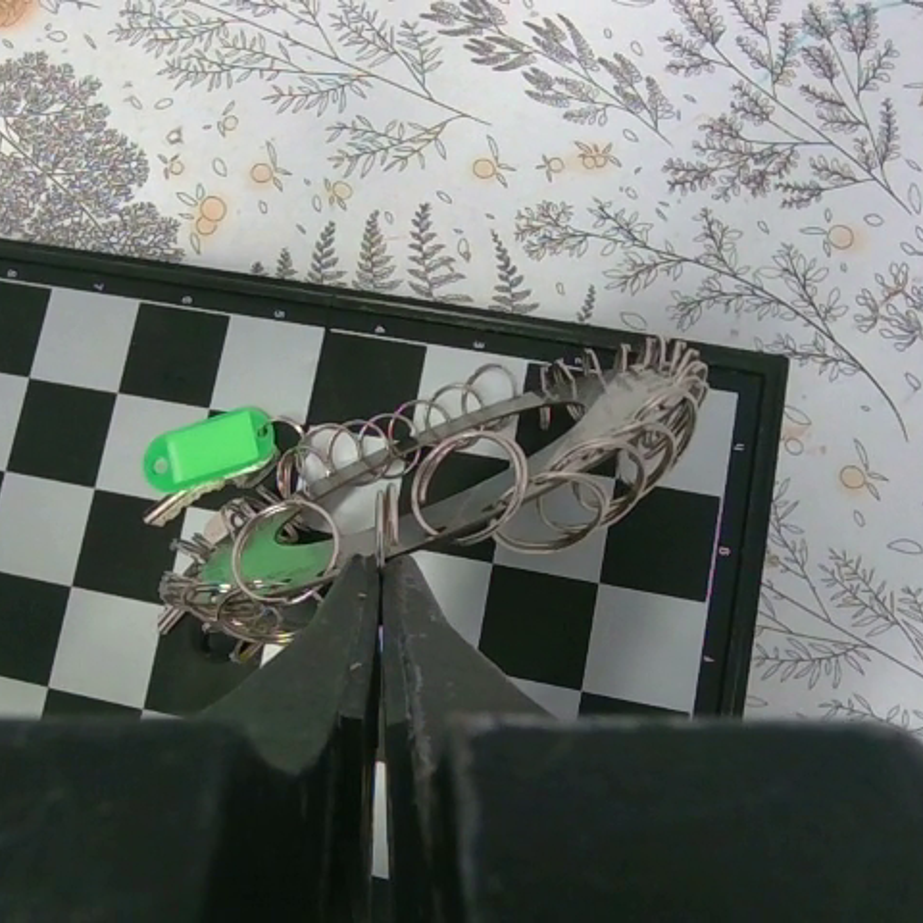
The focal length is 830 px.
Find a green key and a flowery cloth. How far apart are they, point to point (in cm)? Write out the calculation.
Green key: pixel (224, 447), depth ≈ 28.6 cm
Flowery cloth: pixel (862, 187), depth ≈ 30.8 cm
Gap in the image plane ≈ 25.3 cm
Depth gap = 30.8 − 28.6 = 2.2 cm
Straight-line distance = √(gap in the image plane² + depth gap²) = √(25.3² + 2.2²) = 25.4 cm
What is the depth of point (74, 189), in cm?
34.0
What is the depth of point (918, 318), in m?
0.298
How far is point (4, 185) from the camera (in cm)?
34.3
